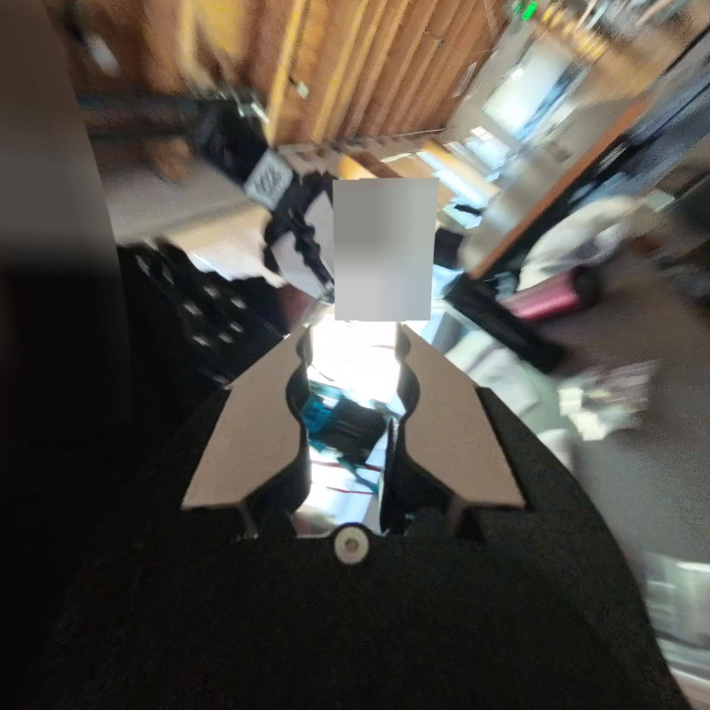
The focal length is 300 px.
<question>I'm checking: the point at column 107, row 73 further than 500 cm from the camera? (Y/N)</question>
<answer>N</answer>
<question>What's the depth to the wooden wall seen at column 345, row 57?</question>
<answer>362.0 cm</answer>
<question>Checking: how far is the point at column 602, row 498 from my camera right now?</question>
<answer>24.4 cm</answer>
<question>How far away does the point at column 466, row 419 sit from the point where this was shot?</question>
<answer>8.2 cm</answer>
